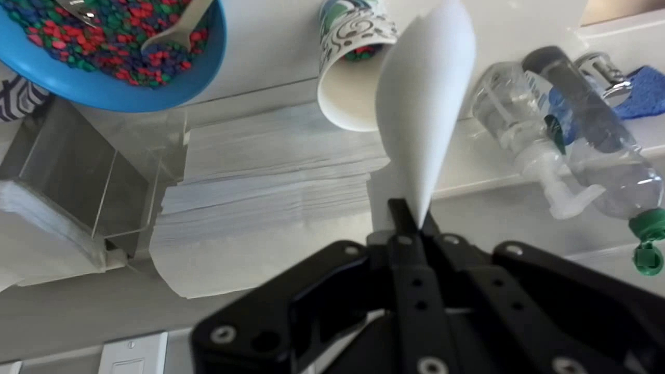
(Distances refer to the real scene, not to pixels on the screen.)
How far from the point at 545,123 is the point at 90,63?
1.425 ft

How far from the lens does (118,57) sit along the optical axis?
0.332 meters

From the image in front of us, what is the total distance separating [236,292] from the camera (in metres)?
0.391

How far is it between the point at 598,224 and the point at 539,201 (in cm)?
6.1

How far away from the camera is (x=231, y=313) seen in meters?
0.092

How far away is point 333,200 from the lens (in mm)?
335

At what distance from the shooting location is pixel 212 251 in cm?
32.7

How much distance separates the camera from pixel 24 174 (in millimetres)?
333

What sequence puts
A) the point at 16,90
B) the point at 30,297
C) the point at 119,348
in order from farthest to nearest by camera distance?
the point at 30,297, the point at 119,348, the point at 16,90

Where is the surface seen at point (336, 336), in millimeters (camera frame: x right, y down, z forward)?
(1, 45, 116)

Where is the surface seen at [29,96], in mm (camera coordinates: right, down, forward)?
(-283, -86, 355)

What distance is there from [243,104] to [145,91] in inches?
4.29

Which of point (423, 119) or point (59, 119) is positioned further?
point (59, 119)

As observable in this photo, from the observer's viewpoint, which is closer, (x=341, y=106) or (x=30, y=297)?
(x=341, y=106)

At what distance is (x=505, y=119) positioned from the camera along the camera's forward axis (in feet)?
1.359

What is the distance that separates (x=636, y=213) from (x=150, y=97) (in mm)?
436

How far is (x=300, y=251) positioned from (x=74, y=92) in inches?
9.16

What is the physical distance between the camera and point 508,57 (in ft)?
1.407

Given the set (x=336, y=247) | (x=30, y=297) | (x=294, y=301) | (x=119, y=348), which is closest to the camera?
(x=294, y=301)

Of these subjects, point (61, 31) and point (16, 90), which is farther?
point (16, 90)

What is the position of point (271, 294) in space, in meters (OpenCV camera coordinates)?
(-0.016, 0.028, 0.100)

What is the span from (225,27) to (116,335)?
342 mm

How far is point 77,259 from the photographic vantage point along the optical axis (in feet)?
1.290
